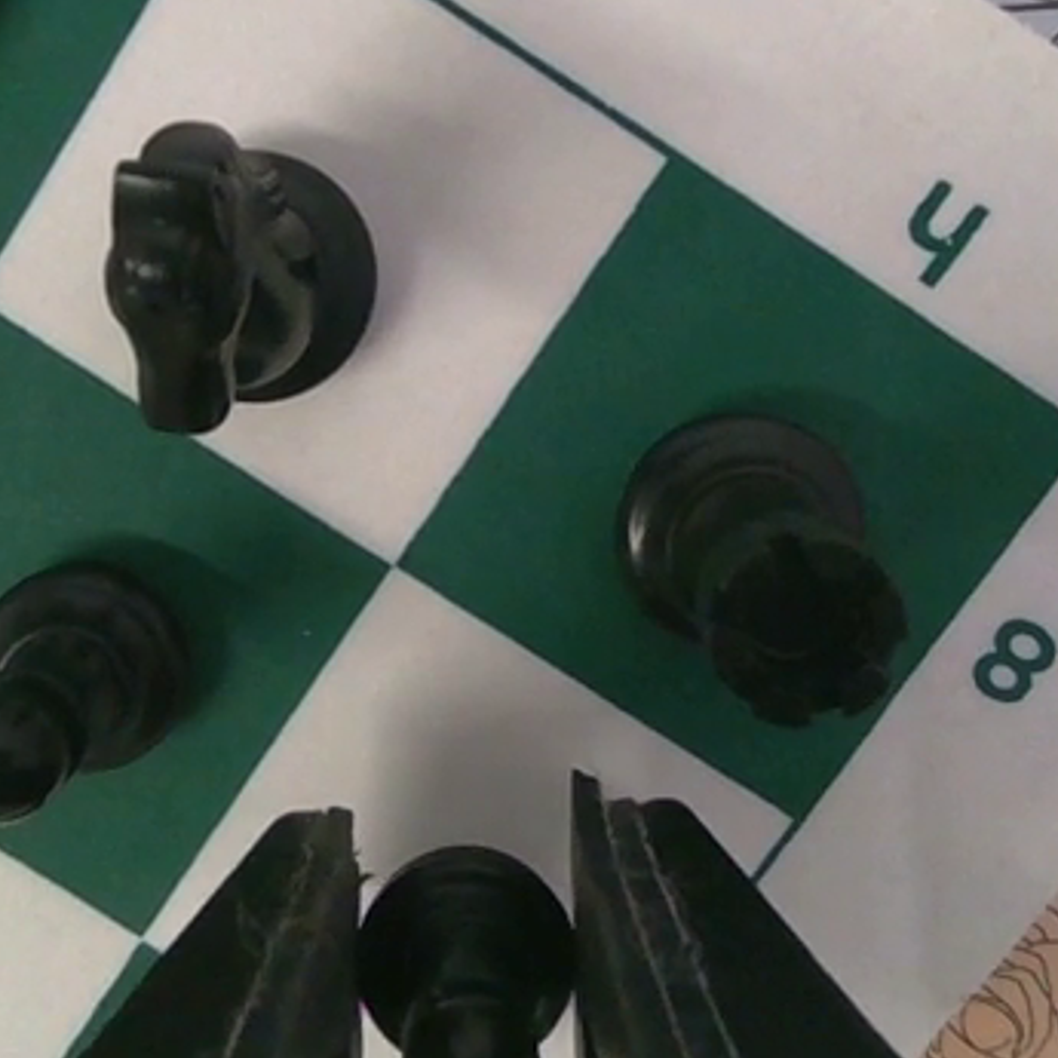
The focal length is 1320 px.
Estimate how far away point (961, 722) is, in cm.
10.0
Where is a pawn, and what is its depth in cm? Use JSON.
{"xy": [461, 970], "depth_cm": 8.8}
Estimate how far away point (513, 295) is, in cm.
9.7
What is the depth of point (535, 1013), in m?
0.09
